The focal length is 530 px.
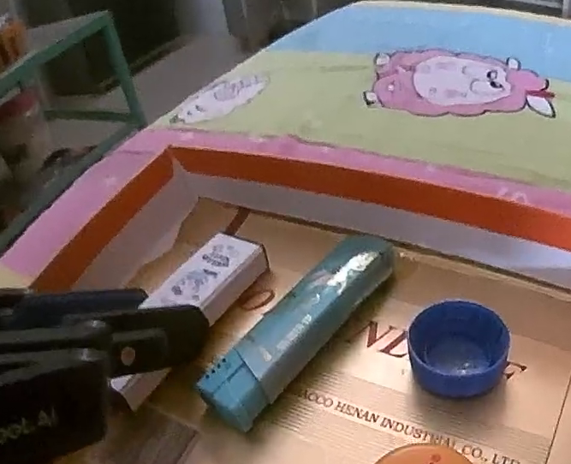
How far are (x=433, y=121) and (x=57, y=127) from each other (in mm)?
2146

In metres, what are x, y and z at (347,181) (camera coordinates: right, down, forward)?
(0.022, -0.018, 0.194)

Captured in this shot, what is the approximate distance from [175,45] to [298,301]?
110.74 inches

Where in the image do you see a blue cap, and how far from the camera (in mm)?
(462, 345), 151 mm

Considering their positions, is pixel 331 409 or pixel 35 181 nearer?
pixel 331 409

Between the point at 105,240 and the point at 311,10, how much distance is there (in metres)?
1.811

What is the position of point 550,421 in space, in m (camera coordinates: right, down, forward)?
(0.073, 0.052, 0.128)

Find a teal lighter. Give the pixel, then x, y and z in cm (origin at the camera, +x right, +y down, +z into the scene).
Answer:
(300, 331), at (0.4, 3.0, 16.0)

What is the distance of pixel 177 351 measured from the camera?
0.160 meters

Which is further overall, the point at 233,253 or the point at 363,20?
the point at 363,20

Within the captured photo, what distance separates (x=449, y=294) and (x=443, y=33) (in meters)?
0.284

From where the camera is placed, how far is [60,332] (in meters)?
0.121

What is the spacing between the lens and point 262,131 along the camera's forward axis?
30.1cm

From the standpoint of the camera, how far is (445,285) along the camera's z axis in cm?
17.7

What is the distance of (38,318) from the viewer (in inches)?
6.18

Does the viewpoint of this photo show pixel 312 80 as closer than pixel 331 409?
No

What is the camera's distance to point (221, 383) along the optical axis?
0.500ft

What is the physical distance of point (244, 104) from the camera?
0.338m

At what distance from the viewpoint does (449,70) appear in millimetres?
326
